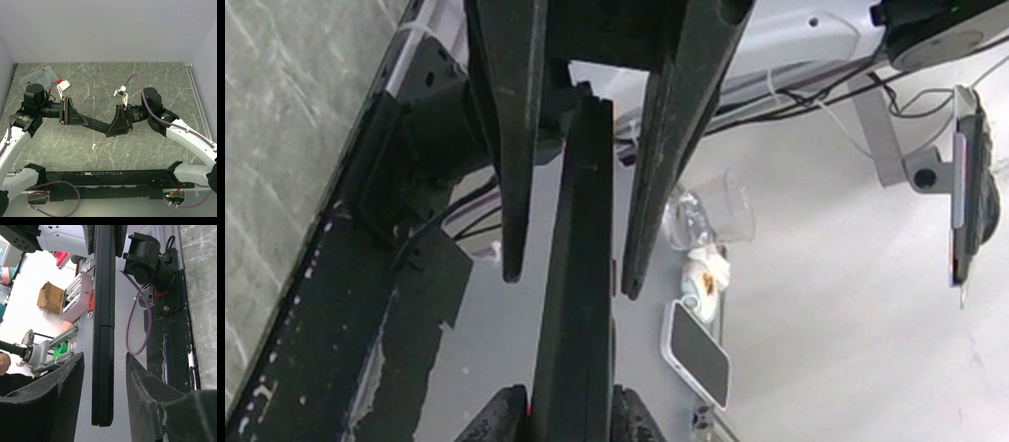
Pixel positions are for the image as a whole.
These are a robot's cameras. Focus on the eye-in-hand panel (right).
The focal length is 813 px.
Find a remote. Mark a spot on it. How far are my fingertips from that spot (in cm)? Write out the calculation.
Where the fingertips would meet: at (570, 403), depth ≈ 14.9 cm
Remote: at (570, 378), depth ≈ 12.4 cm
Forward = object depth − fingertip depth = 12.4 − 14.9 = -2.5 cm
Right of the fingertips ≈ 0.1 cm
Down from the fingertips ≈ -0.7 cm
Straight-line distance = √(forward² + right² + down²) = √((-2.5)² + 0.1² + (-0.7)²) = 2.6 cm
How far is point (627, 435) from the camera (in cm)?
11.3
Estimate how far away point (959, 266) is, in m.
0.711
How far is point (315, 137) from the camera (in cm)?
52.2
